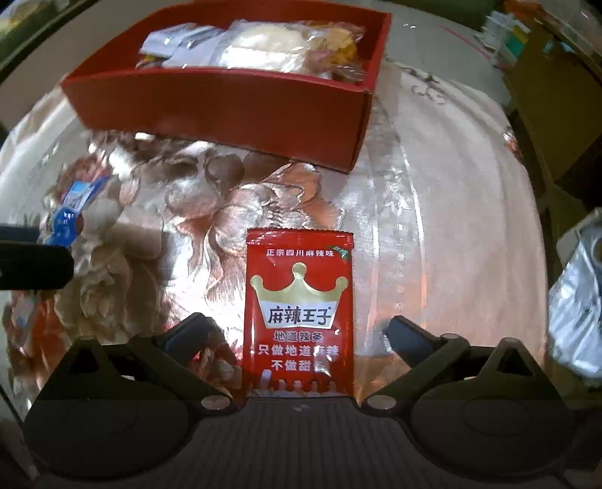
From where this photo was taken, how far away is the surface at (122, 306)? In metres, please. Number only. 0.150
What's the additional depth of the surface at (357, 278) compared with the surface at (219, 384)? In metres, please. Number only. 0.022
Range to the surface at (221, 276)? In metres, please. Number only. 0.158
is the surface at (361, 311) closer than 0.07 meters to the camera No.
I'd like to know the distance between the surface at (78, 243) and the surface at (221, 276). In metres, please. Number only. 0.125
Is the separation between the surface at (78, 243) and the camera under 0.1 meters? No.
Please verify whether the lens is less than 0.4 meters from the surface at (528, 222). Yes.
